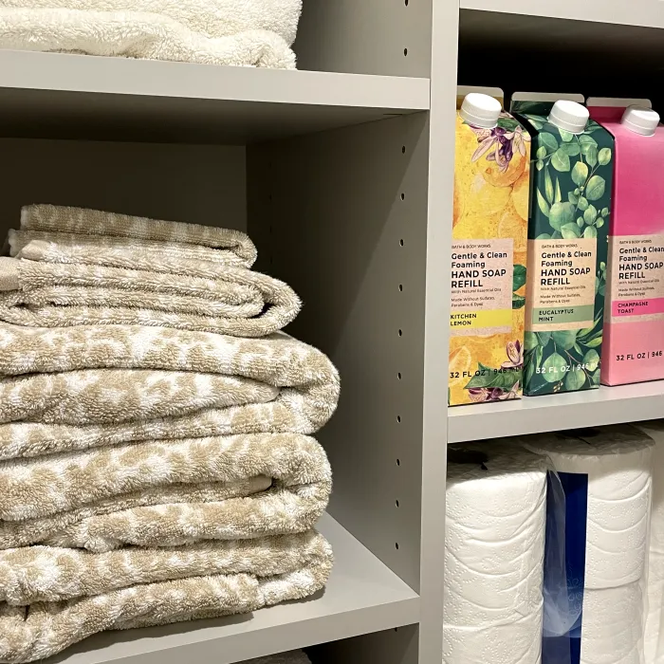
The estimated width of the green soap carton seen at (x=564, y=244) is 6 cm.
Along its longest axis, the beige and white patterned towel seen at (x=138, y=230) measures 18 cm.
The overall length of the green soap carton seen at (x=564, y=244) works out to 24 cm.
